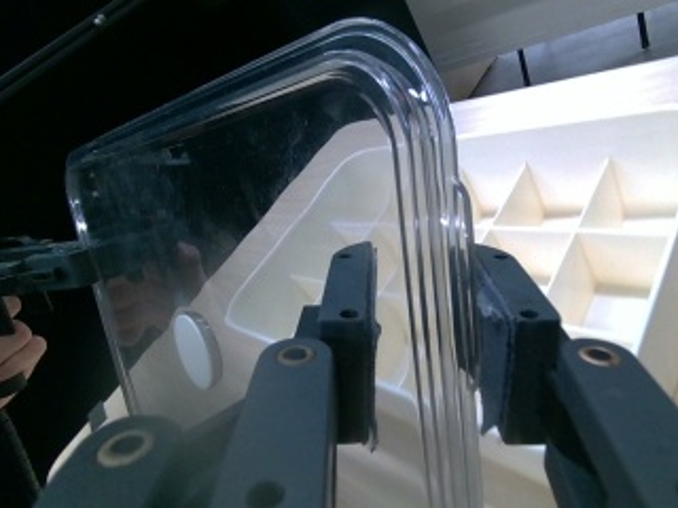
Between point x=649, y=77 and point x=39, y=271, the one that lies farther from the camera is point x=649, y=77.
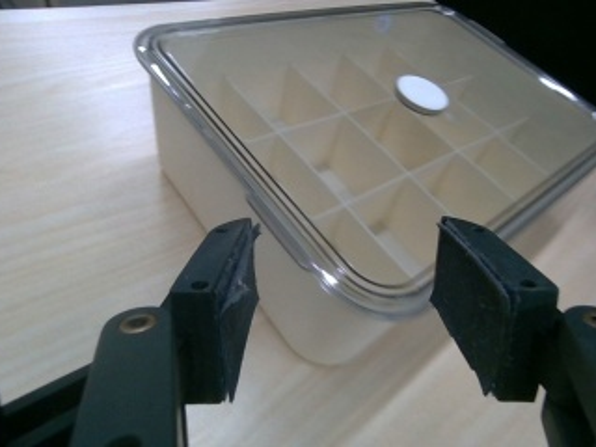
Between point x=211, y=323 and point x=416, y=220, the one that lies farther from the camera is point x=416, y=220.
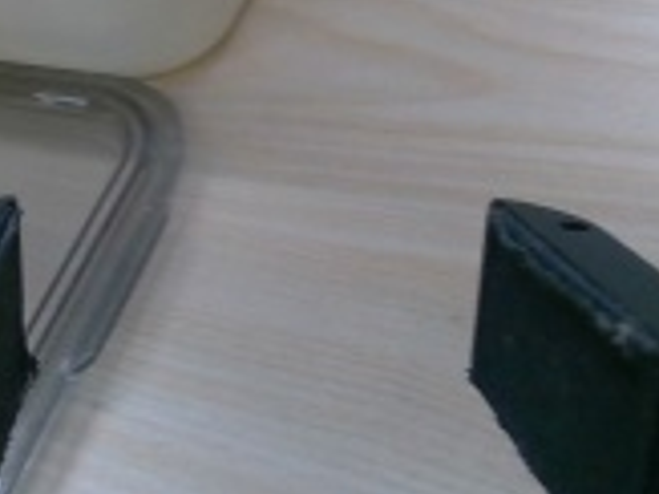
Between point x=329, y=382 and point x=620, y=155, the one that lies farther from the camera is point x=620, y=155.
